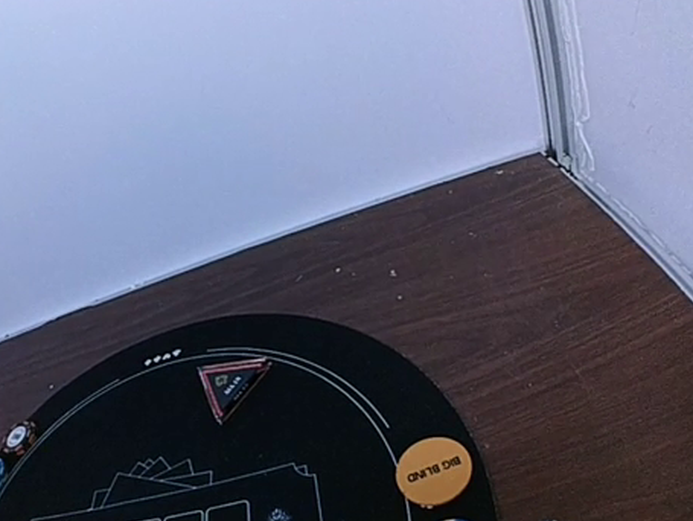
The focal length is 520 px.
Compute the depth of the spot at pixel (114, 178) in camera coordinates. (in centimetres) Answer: Around 55.4 centimetres.
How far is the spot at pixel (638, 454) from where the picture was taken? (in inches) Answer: Around 10.6 inches.
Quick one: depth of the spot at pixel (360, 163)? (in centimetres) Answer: Around 58.9 centimetres.
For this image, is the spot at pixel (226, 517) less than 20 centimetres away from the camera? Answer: No.
